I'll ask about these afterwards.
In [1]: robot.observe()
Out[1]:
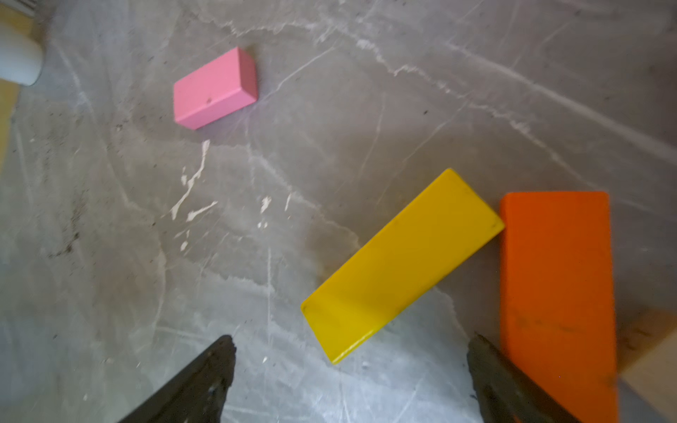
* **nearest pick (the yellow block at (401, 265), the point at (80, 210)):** yellow block at (401, 265)
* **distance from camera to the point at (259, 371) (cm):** 14
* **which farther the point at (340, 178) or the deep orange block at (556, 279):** point at (340, 178)
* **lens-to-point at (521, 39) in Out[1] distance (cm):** 11
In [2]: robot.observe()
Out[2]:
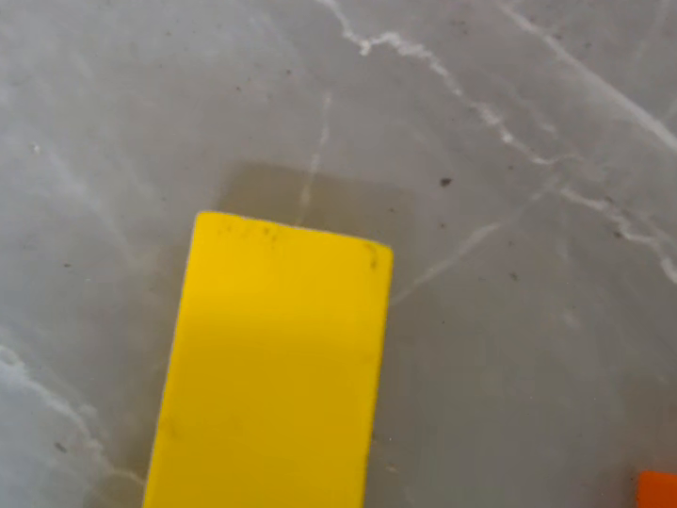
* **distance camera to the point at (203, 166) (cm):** 11
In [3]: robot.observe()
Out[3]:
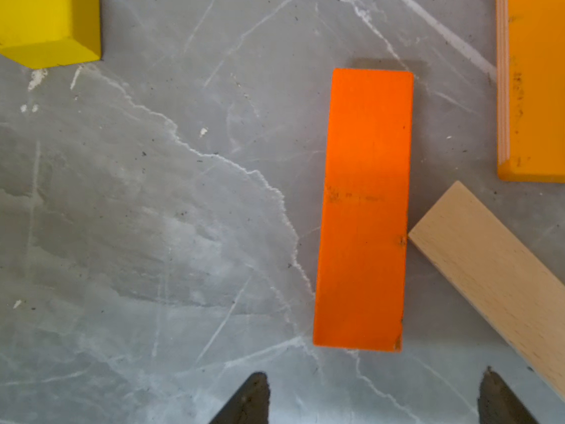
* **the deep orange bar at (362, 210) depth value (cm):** 11
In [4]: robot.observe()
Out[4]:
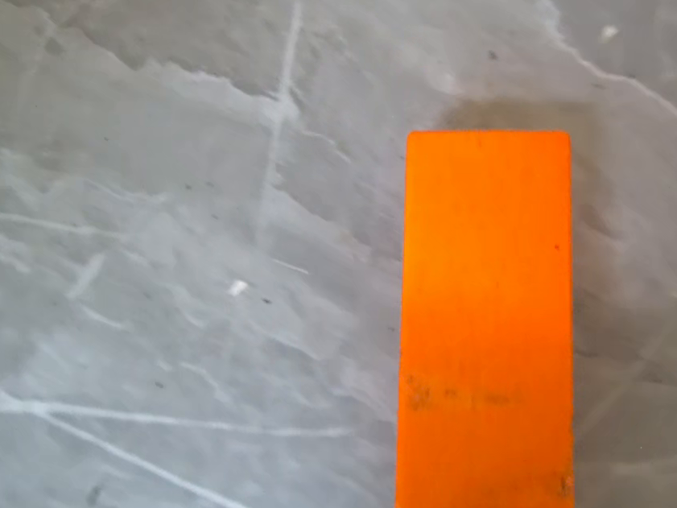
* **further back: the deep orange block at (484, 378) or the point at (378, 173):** point at (378, 173)
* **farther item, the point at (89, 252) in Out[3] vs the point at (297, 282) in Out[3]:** point at (89, 252) in Out[3]
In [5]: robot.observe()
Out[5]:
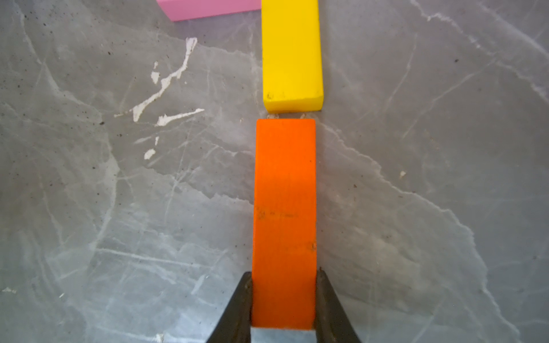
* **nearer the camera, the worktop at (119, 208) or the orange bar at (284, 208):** orange bar
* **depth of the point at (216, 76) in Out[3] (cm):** 15
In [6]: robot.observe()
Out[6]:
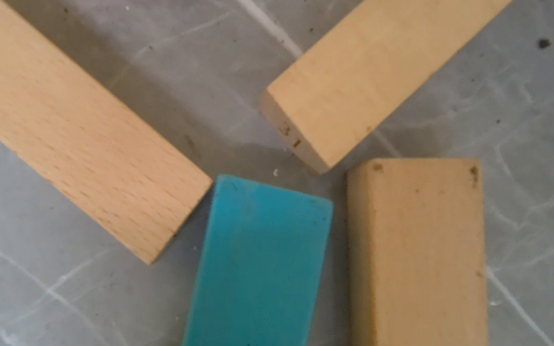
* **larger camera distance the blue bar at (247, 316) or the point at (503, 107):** point at (503, 107)
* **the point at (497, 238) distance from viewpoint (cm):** 12
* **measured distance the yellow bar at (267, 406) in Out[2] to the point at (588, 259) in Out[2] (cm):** 6
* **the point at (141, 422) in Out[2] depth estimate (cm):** 10
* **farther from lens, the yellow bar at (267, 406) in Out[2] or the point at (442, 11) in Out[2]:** point at (442, 11) in Out[2]
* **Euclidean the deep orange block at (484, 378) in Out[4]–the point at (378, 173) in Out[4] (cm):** 5
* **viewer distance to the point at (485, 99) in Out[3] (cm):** 12
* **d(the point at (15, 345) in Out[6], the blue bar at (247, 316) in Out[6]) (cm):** 7
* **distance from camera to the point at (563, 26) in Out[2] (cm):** 12
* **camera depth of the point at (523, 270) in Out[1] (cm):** 8
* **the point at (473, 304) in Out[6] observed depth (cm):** 9
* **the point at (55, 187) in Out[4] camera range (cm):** 14
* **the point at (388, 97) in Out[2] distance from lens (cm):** 11
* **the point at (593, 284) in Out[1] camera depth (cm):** 8
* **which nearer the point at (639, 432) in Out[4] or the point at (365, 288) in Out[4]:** point at (639, 432) in Out[4]
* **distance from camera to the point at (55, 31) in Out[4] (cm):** 15
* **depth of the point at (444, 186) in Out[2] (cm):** 11
